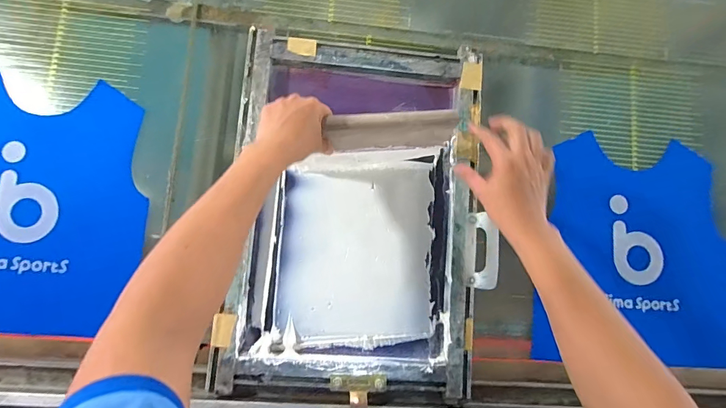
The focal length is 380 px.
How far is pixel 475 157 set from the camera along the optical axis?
65.0cm

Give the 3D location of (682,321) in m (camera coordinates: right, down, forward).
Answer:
(0.563, 0.208, 0.689)

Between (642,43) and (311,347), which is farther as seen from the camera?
(642,43)

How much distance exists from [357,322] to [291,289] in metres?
0.12

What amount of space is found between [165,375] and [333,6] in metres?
0.64

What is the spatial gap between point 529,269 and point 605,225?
0.35 m

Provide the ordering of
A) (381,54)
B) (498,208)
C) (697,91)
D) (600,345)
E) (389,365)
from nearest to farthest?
1. (600,345)
2. (498,208)
3. (389,365)
4. (381,54)
5. (697,91)

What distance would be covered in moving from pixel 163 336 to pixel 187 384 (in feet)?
0.14

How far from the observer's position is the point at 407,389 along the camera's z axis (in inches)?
23.74

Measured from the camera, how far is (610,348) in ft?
1.29

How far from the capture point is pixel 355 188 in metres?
0.65

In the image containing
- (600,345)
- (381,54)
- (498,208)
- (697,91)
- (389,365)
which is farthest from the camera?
(697,91)

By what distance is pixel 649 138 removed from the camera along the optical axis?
728mm

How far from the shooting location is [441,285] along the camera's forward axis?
25.37 inches

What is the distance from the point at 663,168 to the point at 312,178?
0.65 m

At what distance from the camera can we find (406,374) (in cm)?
60.0

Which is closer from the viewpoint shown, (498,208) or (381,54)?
(498,208)

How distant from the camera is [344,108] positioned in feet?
2.21

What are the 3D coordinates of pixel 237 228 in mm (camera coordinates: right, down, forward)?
(-124, 24, 375)

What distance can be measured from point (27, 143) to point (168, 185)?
9.30 inches

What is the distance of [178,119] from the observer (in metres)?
0.64

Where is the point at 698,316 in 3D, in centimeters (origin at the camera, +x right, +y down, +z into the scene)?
(59.1, 19.9, 69.1)

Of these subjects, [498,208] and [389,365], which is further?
[389,365]
